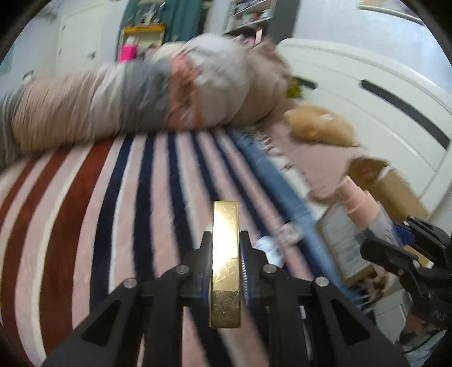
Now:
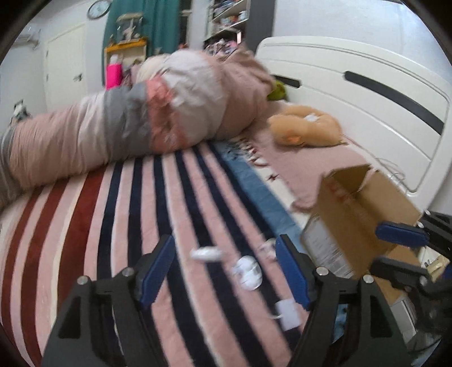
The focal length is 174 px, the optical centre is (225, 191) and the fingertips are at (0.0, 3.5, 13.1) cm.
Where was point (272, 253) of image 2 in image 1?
[292, 237]
